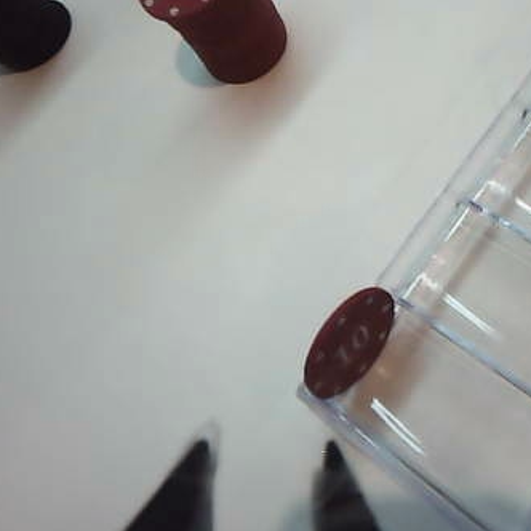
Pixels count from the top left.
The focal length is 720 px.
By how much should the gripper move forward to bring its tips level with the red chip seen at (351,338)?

0.104m.

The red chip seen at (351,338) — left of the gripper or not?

Nope.

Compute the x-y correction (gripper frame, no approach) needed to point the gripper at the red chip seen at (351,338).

Right 0.013m, down 0.069m.

